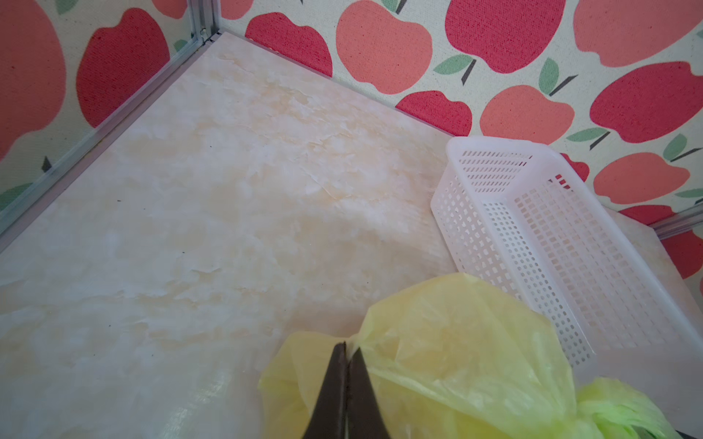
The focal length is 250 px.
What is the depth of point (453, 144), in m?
0.336
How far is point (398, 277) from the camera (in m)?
0.329
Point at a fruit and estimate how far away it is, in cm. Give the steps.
Position in the image: (384, 46)
Edge pixels: (337, 27), (425, 71)
Apparent size = sqrt((425 - 337)^2 + (71 - 27)^2) = 98 px
Physical size: about 18.7 cm
Depth = focal length * physical size / apparent size = 250 * 18.7 / 98 = 47.7 cm
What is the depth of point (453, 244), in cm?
36.9
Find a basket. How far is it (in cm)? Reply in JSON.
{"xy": [531, 233], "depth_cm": 45.6}
